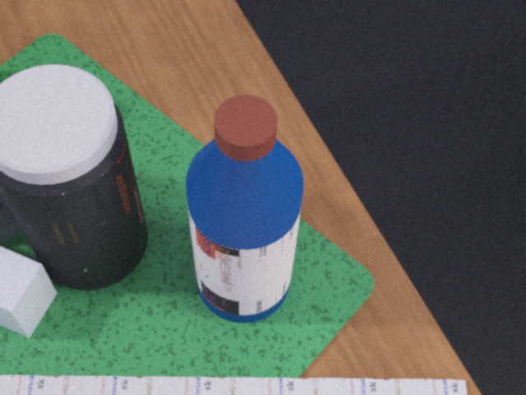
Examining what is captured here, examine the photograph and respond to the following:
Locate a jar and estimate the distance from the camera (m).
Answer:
(71, 176), 0.391 m

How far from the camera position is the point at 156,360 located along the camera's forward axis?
487 mm

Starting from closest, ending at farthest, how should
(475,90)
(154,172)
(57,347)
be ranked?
1. (57,347)
2. (154,172)
3. (475,90)

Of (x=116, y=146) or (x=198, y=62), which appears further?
(x=198, y=62)

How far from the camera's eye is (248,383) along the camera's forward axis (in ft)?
1.578

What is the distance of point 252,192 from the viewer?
1.236 ft

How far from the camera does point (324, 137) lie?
4.314 feet

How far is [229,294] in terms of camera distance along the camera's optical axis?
1.513ft

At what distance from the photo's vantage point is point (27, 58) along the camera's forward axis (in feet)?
1.996

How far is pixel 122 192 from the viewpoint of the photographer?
1.427 ft

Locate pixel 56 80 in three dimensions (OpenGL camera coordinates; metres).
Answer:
(-0.112, 0.063, -0.409)

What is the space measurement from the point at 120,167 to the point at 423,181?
926mm

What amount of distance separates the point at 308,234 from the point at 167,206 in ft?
0.339

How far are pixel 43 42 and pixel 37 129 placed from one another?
250mm

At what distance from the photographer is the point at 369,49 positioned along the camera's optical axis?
1.418m

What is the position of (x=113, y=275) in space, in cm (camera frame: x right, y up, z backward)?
(-9.8, -5.1, -49.6)

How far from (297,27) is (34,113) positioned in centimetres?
109.5

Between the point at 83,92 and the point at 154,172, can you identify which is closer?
the point at 83,92
